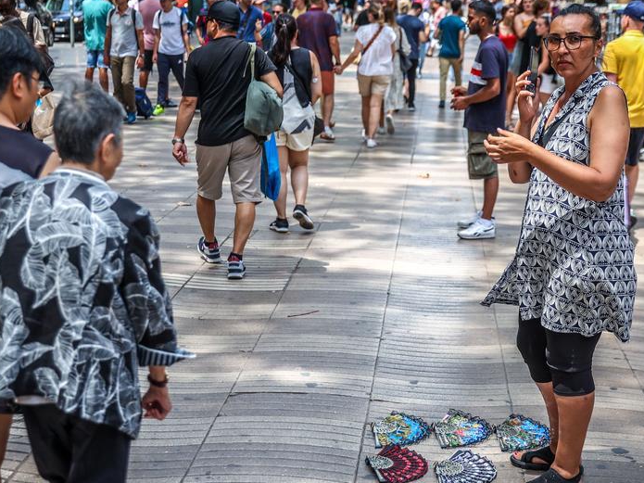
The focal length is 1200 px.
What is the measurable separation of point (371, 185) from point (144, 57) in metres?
6.35

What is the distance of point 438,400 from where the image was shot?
554cm

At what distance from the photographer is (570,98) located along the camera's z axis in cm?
426

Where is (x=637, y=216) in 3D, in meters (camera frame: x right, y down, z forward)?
(2.82, -0.22, 10.70)

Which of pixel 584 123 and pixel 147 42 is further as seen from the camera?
pixel 147 42

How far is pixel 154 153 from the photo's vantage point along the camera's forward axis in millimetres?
13591

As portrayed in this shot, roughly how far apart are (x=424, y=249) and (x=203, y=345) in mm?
3002

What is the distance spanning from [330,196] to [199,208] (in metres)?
3.21

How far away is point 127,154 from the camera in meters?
13.5

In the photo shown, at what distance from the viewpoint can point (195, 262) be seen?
326 inches

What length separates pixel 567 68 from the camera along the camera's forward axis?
421 centimetres

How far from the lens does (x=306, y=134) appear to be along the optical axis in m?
9.36

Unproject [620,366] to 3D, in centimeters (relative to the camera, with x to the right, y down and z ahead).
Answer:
(153, 64, 612)

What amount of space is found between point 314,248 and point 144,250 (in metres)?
5.83

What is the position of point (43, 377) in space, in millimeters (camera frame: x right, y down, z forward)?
(-681, 333, 2949)

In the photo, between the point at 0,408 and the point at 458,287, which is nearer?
the point at 0,408

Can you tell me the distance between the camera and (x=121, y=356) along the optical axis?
3.03 m

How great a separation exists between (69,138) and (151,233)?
31 cm

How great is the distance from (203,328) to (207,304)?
54 cm

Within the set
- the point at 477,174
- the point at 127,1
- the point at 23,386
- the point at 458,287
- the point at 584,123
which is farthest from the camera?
the point at 127,1

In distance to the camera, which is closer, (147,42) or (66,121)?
(66,121)

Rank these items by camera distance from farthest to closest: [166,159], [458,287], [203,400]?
[166,159]
[458,287]
[203,400]

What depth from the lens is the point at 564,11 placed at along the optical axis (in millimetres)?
4269
